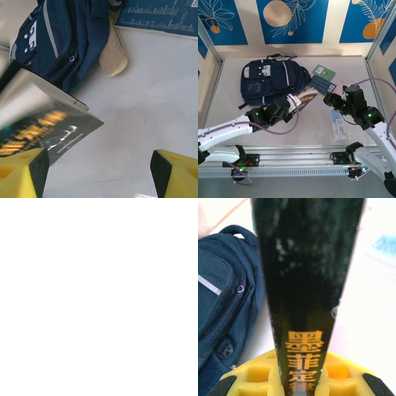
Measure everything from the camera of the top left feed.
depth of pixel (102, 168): 14.6in
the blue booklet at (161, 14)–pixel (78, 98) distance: 10.8in
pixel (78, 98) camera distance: 17.6in
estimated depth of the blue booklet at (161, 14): 12.0in
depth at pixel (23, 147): 7.6in
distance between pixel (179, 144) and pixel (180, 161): 8.9in
